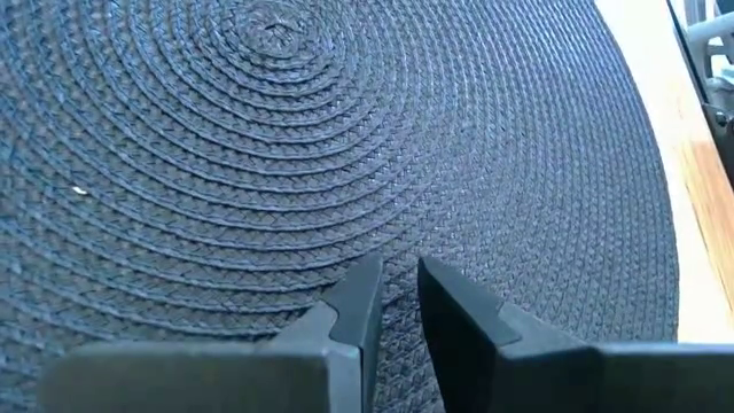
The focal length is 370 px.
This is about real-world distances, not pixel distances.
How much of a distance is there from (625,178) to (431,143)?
102 millimetres

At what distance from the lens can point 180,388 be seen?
34mm

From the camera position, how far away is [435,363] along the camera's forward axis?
0.280 ft

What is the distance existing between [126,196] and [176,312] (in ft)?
0.101

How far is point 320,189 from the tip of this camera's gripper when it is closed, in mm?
35

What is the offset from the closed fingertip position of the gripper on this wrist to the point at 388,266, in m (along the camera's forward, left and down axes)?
(0.002, 0.005, -0.002)

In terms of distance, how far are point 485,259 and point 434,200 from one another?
0.088 feet

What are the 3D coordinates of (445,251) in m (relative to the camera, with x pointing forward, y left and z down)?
(0.121, -0.025, 0.014)

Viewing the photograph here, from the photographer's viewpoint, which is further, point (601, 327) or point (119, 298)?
point (601, 327)

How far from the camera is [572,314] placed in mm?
132

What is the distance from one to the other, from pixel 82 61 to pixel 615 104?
0.214 meters

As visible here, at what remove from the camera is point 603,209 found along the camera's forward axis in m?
0.156

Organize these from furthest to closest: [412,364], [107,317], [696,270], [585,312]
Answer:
[696,270]
[585,312]
[412,364]
[107,317]

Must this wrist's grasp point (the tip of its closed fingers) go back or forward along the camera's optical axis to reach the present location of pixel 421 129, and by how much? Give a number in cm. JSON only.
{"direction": "forward", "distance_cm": 2.3}

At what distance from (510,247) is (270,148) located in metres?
0.088

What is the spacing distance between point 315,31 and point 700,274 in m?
0.196

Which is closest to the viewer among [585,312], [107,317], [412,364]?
[107,317]

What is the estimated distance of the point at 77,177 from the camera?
87 millimetres

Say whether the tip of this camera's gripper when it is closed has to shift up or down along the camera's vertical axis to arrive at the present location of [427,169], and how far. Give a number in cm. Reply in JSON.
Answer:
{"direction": "up", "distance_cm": 3.3}

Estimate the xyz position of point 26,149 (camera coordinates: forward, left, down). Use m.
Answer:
(0.085, 0.080, -0.014)

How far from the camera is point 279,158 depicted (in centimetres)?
10.8

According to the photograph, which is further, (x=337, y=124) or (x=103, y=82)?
(x=337, y=124)

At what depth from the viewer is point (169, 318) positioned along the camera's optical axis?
8.6 cm

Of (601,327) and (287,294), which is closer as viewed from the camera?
(287,294)

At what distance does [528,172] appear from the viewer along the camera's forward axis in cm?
14.6

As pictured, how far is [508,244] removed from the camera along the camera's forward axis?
5.17 inches

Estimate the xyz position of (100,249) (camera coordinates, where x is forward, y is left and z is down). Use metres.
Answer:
(0.085, 0.062, 0.009)
